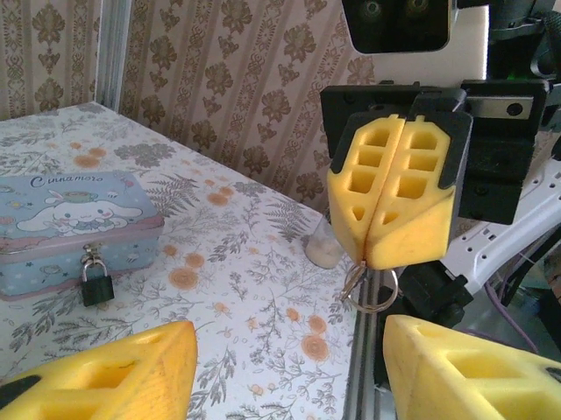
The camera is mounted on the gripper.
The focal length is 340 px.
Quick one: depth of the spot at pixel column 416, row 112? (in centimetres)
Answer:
The spot at pixel column 416, row 112 appears at a camera distance of 14.8 centimetres.
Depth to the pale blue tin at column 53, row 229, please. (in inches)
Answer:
The estimated depth of the pale blue tin at column 53, row 229 from the camera is 14.3 inches.
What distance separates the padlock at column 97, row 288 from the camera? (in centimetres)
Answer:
The distance between the lens and the padlock at column 97, row 288 is 38.6 centimetres.
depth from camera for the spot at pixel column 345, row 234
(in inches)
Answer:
Relative to the camera, the spot at pixel column 345, row 234 sits at a depth of 5.4 inches.
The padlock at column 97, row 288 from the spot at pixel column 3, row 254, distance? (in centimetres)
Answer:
The padlock at column 97, row 288 and the spot at pixel column 3, row 254 sit about 9.7 centimetres from each other.
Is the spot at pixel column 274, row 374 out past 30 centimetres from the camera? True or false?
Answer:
true
